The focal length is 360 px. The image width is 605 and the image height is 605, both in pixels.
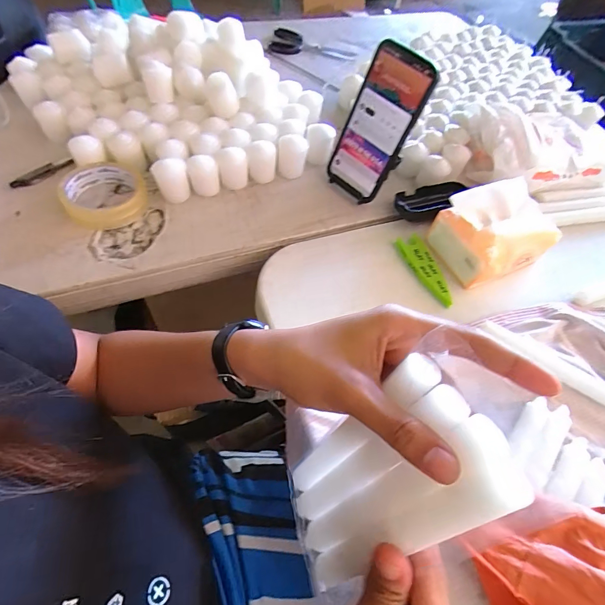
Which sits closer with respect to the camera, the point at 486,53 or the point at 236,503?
the point at 236,503

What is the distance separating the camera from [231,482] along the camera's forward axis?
0.433 metres

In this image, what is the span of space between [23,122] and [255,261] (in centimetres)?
39.6

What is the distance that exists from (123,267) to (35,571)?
290 millimetres

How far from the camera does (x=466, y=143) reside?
529 millimetres

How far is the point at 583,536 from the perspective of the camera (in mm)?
268

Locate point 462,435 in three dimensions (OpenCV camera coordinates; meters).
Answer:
(0.073, 0.060, 0.164)

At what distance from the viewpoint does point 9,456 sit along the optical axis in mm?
191

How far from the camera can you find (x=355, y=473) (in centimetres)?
22.2

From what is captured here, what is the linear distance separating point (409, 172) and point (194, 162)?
0.976 ft

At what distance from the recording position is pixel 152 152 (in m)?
0.472

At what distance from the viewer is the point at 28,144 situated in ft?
1.580

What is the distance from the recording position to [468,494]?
0.156 m

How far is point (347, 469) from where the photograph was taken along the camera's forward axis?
0.228m

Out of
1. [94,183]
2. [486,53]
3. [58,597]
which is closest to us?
[58,597]

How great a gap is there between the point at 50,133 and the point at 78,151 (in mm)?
85

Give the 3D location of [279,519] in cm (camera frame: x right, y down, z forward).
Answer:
(-2.6, 24.7, 41.3)

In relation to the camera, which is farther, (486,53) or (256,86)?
(486,53)

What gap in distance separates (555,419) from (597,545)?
110mm

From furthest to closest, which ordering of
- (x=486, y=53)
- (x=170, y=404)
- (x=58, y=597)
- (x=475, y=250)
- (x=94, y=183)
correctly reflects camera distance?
(x=486, y=53), (x=94, y=183), (x=475, y=250), (x=170, y=404), (x=58, y=597)

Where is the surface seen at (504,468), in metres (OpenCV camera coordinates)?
(0.087, 0.071, 0.155)

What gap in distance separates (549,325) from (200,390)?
1.247 ft

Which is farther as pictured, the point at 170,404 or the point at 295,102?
the point at 295,102
